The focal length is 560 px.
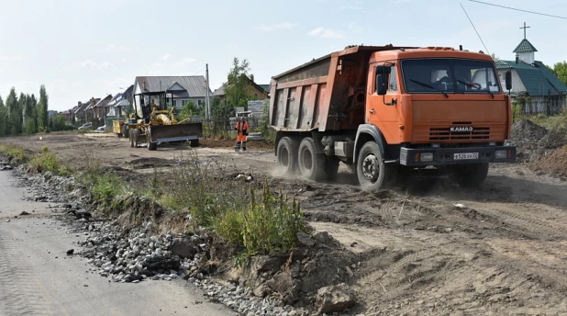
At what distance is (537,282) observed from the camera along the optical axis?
4.76m

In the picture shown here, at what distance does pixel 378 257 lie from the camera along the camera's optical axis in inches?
227

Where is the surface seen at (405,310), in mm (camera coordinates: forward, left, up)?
(4715, -1015, -1268)

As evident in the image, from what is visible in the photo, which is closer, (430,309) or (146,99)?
(430,309)

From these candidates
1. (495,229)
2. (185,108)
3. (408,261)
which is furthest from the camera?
(185,108)

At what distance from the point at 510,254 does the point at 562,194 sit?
4685 millimetres

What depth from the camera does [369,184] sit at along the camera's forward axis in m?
10.4

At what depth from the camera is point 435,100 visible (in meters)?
9.30

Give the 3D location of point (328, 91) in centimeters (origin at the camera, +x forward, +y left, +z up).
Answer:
(1127, -91, 133)

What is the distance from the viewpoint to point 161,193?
10.2 metres

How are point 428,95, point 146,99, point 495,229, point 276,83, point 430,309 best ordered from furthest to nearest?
point 146,99
point 276,83
point 428,95
point 495,229
point 430,309

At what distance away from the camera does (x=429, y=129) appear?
9.30 metres

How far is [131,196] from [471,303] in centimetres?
686

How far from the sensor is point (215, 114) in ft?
132

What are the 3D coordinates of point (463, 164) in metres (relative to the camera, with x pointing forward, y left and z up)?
(10.68, -3.41, -0.13)

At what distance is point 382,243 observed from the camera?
6211 millimetres

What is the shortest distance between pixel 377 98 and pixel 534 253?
4.80 metres

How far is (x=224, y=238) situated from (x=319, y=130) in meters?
5.62

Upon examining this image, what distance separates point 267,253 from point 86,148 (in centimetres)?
2618

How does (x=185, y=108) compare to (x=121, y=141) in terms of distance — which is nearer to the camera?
(x=121, y=141)

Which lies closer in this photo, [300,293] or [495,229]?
[300,293]

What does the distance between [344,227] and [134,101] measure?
2422 centimetres

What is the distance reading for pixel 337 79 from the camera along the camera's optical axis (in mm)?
11078
